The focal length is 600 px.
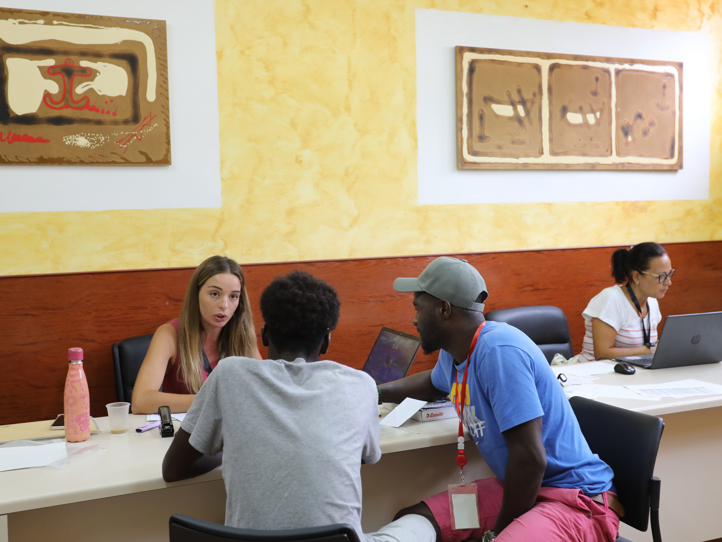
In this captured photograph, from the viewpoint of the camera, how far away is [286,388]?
4.45 feet

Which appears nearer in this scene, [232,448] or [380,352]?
[232,448]

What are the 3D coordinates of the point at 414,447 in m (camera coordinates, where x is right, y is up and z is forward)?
(0.16, -0.52, 1.79)

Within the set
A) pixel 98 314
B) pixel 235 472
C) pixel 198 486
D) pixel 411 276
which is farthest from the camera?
pixel 411 276

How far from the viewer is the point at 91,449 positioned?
172 cm

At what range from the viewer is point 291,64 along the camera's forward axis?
3.21m

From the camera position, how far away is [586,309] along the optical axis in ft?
10.3

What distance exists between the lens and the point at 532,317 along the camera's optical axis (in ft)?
10.6

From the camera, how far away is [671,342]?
254cm

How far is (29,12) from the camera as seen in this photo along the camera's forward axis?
2.75 m

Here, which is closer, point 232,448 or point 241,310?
point 232,448

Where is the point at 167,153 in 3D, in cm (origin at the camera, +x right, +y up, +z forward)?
(-96, 58, 301)

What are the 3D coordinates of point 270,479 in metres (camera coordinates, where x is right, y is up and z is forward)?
(-0.19, -0.44, 1.28)

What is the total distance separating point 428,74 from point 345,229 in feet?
3.38

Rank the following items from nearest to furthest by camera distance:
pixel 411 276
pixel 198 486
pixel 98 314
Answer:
pixel 198 486
pixel 98 314
pixel 411 276

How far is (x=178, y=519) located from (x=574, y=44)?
3647 mm

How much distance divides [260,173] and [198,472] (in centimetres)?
195

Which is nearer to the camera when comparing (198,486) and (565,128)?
(198,486)

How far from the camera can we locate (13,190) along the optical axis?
278 cm

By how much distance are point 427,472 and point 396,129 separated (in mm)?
2068

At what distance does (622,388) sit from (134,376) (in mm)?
2026

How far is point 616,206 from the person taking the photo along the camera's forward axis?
394cm

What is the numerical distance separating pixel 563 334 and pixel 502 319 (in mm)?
429
